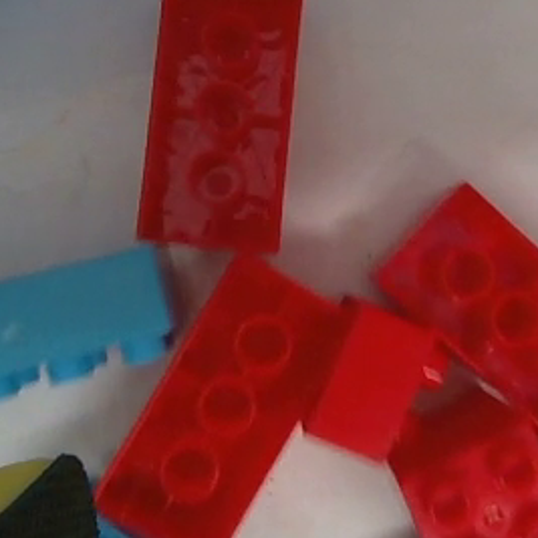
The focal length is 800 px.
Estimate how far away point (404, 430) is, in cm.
18.1
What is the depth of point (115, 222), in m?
0.20
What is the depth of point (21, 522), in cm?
7.7
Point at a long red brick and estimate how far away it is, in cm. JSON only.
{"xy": [220, 103], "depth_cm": 18.1}
